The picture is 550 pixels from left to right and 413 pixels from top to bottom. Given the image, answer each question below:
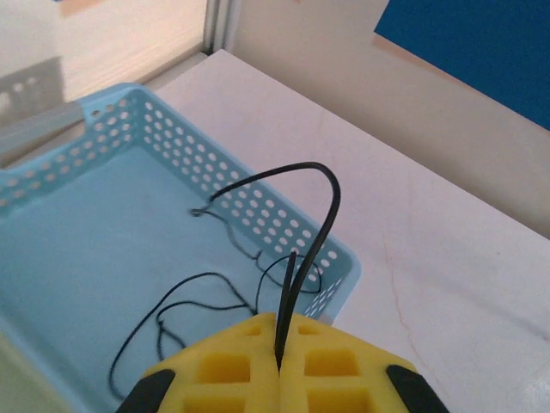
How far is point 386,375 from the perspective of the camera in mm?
62

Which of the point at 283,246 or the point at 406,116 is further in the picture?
the point at 406,116

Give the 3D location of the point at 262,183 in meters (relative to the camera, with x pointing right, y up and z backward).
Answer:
(-0.012, 0.021, -0.321)

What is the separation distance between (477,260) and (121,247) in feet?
1.434

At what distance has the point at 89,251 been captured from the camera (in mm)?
310

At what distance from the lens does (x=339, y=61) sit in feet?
1.708

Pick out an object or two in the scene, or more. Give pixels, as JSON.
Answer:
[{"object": "thin black cable", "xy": [335, 195]}]

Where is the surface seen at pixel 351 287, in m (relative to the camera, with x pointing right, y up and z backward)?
(0.063, -0.067, -0.277)

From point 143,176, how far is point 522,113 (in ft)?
1.617

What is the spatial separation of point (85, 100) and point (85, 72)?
4.03 inches

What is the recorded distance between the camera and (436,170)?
0.560 m

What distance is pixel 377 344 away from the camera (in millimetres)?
342

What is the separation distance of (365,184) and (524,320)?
10.10 inches

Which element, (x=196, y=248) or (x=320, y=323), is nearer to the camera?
(x=320, y=323)

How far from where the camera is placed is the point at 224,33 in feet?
1.848

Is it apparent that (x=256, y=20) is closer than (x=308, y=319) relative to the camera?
No

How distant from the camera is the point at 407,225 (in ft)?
1.474

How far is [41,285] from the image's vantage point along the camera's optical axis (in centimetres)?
28.1
